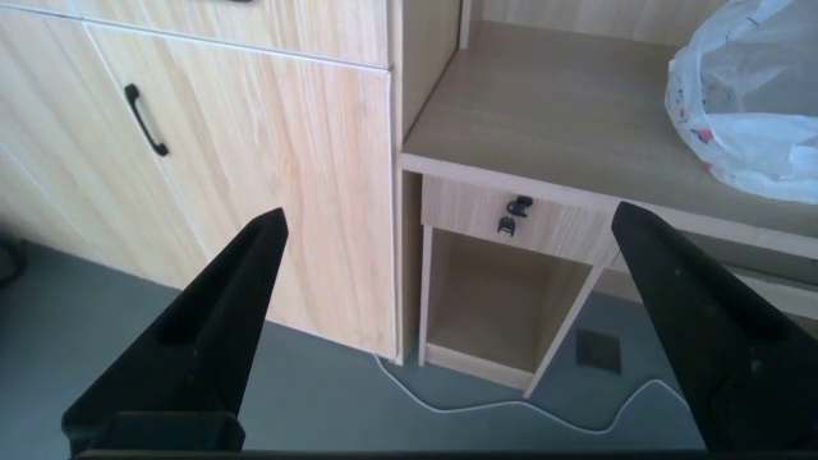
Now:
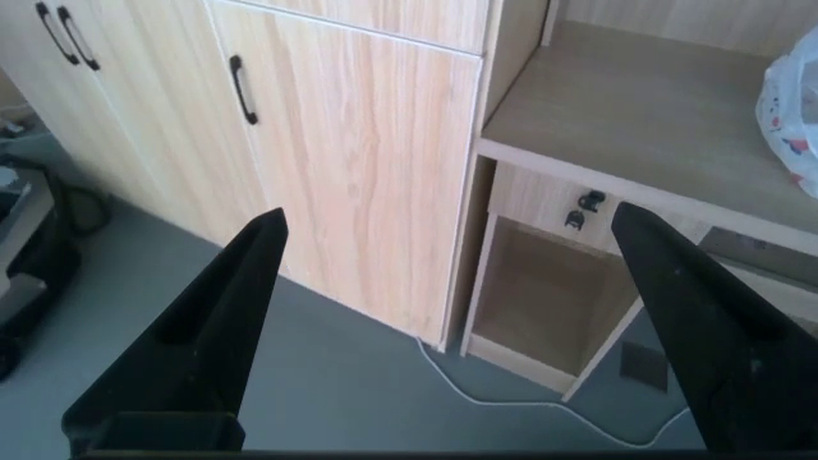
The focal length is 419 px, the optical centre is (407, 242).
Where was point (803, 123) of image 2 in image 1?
[705, 113]
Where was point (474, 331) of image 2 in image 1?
[429, 341]
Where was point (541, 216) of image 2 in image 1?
[474, 225]
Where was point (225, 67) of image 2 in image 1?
[121, 97]
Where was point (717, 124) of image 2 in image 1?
[633, 117]
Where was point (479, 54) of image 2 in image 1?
[386, 68]
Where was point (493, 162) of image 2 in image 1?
[419, 176]
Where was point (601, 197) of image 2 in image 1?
[528, 202]
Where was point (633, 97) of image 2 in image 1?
[551, 96]
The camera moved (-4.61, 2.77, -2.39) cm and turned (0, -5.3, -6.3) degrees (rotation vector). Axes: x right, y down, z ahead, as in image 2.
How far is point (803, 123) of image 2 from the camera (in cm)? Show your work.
Match in image 1: (705, 113)
Lens distortion: small
Without the rotation = (705, 113) rotated by (0, 5.3, 6.3) degrees = (781, 141)
Shift in x = 781 - 803 = -22 px
Pixels from centre = 781 - 407 = 374 px
Depth = (focal length * move right - pixels from centre * move ahead) / shift = (419 * (-4.61) - 374 * (-2.39)) / (-22) = (-1931.59 - (-893.86)) / (-22) = -1037.73 / (-22) = 47.2 cm
